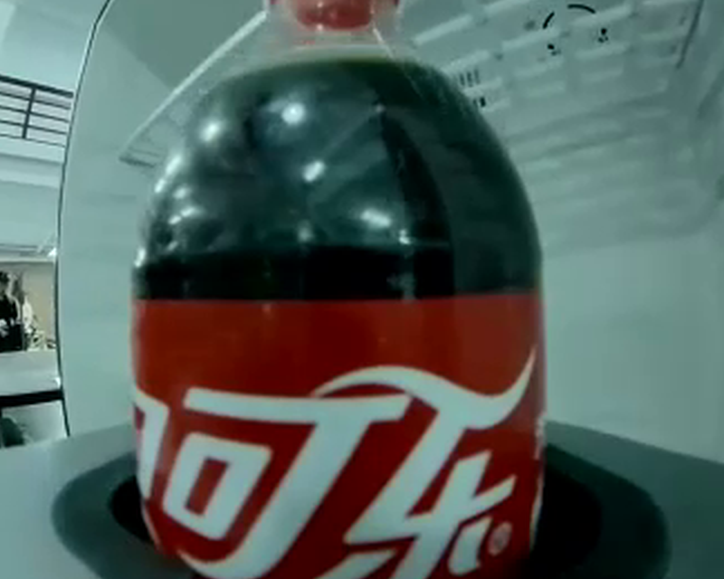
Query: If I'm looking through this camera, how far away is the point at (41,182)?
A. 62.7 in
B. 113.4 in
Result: B. 113.4 in
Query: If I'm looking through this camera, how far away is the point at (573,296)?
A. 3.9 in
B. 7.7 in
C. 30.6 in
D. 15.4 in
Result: B. 7.7 in
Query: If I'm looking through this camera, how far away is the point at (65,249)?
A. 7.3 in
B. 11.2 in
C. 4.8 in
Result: A. 7.3 in
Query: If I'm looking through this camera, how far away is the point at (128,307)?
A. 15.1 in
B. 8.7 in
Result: B. 8.7 in
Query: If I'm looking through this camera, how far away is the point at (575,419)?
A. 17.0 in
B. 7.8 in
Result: B. 7.8 in
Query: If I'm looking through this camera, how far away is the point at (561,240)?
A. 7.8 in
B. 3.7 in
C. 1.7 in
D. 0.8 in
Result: A. 7.8 in
